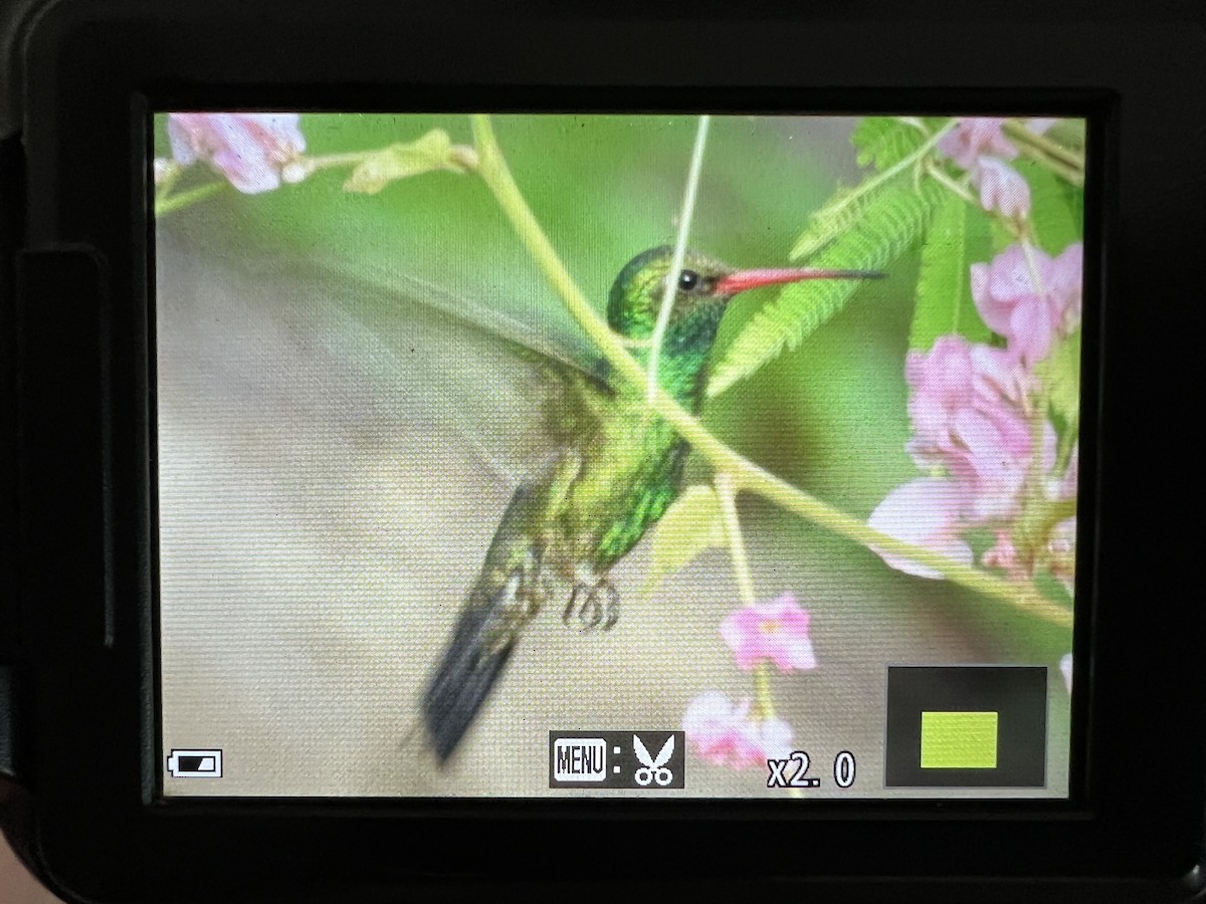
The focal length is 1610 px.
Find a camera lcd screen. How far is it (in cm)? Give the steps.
Pixel: (619, 451)
Edge pixels: (156, 458), (1074, 451)
Size in the image = sqrt((1074 - 156)^2 + (458 - 451)^2) = 918 px
Actual size ≈ 6.1 cm
Distance from the camera = focal length * actual size / size in the image = 1610 * 6.1 / 918 = 10.7 cm
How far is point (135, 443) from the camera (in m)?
0.106
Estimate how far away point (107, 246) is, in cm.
10.5
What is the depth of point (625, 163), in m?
0.106
